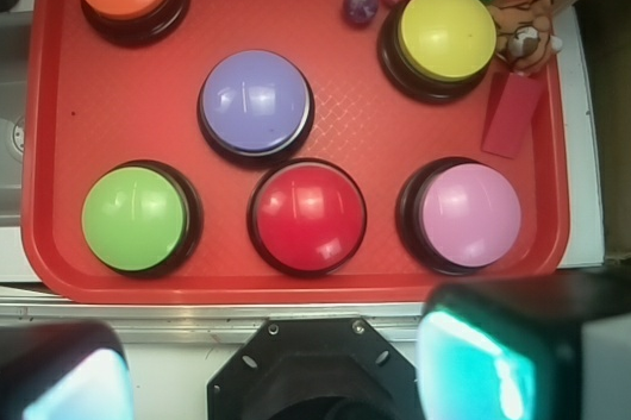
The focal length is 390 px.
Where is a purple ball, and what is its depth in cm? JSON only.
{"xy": [362, 2], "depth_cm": 28.4}
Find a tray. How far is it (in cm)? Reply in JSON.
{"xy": [107, 106], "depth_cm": 30.5}
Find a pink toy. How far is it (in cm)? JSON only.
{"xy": [516, 94], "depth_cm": 29.3}
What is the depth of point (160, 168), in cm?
28.5
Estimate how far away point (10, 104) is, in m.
0.309
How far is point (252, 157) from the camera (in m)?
0.285
